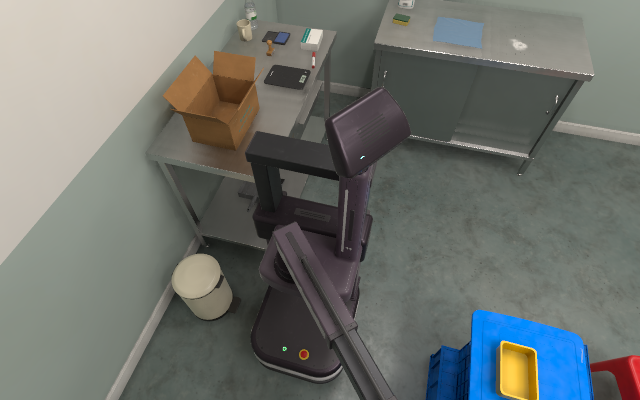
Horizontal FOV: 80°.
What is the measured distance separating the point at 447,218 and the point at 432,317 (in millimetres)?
711

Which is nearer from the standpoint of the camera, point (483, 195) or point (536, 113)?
point (536, 113)

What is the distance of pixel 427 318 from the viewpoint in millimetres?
2182

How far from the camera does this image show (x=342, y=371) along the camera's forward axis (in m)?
2.021

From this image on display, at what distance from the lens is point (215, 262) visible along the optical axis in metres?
1.998

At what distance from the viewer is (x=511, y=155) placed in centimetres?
265.4

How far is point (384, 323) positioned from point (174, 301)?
1.239 metres

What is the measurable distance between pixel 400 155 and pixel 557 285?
1339 millimetres

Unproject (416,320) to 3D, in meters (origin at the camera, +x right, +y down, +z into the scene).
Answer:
(0.552, 0.690, 2.176)

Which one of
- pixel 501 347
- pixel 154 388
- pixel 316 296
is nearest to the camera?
pixel 316 296

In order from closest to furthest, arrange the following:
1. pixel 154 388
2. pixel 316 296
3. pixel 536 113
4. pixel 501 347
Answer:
1. pixel 316 296
2. pixel 501 347
3. pixel 154 388
4. pixel 536 113

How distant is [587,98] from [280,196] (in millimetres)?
2566

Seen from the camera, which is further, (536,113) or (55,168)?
(536,113)

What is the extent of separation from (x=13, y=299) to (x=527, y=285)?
2.499 m

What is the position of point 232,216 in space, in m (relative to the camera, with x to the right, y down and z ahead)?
(-0.545, 0.103, 2.367)

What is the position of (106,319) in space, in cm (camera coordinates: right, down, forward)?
(-98.1, 54.9, 174.6)

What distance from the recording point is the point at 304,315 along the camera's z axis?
192.6cm

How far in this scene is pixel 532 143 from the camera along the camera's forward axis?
2.560m

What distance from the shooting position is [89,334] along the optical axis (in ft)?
5.434

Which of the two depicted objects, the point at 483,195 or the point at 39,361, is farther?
the point at 483,195

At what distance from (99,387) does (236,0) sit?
86.81 inches

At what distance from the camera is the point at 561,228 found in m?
2.524

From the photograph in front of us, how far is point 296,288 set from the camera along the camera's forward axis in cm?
133.9
